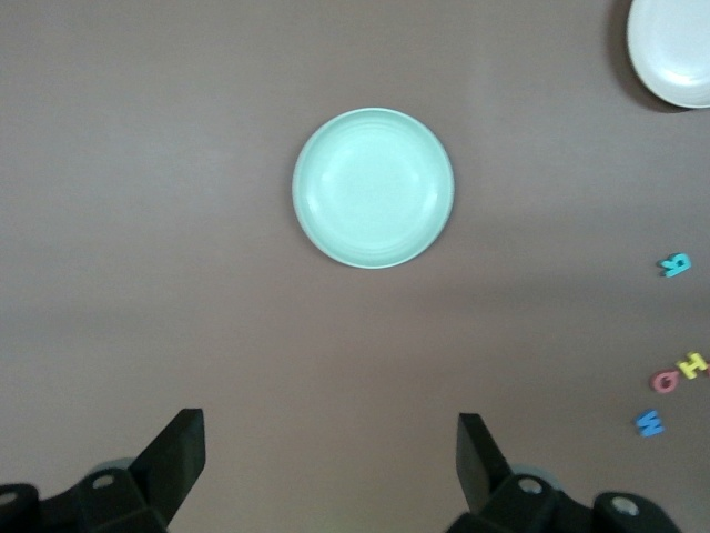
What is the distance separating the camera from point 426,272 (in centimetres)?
59.1

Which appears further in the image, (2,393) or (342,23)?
(2,393)

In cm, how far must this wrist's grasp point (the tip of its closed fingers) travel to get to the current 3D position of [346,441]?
50.5

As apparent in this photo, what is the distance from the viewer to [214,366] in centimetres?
60.5

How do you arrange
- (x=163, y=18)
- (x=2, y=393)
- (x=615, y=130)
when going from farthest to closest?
1. (x=2, y=393)
2. (x=615, y=130)
3. (x=163, y=18)

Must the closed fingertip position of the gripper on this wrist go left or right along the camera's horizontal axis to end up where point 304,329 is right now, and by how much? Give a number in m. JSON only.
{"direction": "left", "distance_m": 0.065}

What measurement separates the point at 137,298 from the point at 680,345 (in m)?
0.779

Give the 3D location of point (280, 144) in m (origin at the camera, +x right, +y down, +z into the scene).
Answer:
(-0.101, -0.163, 0.554)

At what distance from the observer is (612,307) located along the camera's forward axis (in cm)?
61.0

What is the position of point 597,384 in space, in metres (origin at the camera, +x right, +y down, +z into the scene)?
(0.353, 0.168, 0.631)

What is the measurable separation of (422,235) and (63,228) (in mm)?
473

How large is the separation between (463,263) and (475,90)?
0.226m

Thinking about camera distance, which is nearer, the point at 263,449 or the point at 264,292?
the point at 264,292

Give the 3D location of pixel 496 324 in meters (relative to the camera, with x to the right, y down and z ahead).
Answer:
(0.195, 0.076, 0.608)

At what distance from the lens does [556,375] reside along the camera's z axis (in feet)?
2.053

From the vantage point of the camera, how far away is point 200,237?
0.572m

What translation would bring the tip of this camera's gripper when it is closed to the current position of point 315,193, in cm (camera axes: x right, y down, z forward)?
(-4.5, -16.2, 39.1)

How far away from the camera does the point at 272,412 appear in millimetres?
621

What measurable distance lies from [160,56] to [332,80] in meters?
0.215

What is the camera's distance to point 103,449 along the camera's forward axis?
622 millimetres

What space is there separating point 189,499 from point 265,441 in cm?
15.1

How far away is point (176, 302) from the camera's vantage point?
1.925 feet

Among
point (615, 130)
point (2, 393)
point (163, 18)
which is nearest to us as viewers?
point (163, 18)

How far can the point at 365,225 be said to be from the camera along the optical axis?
56.9 centimetres

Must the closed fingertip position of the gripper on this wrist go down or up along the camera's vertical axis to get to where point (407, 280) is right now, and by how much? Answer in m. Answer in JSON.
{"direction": "up", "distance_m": 0.050}

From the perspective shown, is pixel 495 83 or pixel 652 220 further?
pixel 652 220

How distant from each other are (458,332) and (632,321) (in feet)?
0.835
